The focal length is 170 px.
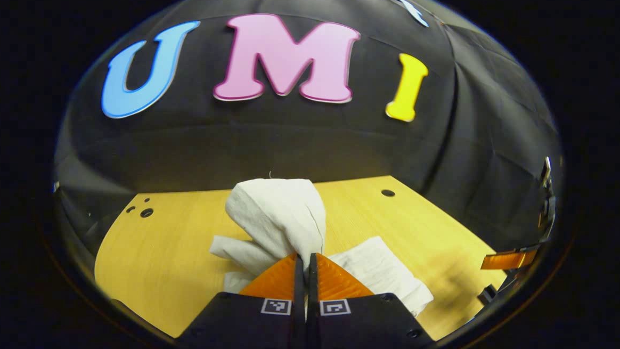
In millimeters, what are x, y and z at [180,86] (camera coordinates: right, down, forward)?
(-296, -234, 255)

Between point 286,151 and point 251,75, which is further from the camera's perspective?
point 286,151

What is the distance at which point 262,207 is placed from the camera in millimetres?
138

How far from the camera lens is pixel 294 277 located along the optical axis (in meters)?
0.090

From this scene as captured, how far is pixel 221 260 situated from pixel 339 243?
10.20 inches

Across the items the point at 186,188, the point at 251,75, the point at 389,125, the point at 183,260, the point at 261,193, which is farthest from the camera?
the point at 389,125

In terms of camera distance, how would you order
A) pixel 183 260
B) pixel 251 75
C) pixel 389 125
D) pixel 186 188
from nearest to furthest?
1. pixel 183 260
2. pixel 251 75
3. pixel 186 188
4. pixel 389 125

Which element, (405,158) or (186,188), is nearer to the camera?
(186,188)

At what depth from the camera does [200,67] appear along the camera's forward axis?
9.93 inches

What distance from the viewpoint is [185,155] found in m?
0.363

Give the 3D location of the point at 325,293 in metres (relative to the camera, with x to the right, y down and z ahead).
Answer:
(0.009, 0.074, 0.071)

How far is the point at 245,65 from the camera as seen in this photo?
0.968ft

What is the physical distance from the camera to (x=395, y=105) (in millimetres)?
539

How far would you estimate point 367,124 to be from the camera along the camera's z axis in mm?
539

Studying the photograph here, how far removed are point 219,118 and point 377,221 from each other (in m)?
0.515

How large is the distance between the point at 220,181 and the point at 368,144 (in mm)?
516

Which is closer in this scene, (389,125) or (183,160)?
(183,160)

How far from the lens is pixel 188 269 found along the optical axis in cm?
22.1

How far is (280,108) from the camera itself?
402mm

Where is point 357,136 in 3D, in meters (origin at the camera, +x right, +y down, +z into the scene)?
(0.159, -0.146, 0.549)

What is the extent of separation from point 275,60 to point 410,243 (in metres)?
0.606

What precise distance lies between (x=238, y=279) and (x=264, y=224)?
0.177 m

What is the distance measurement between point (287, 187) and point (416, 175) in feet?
2.846
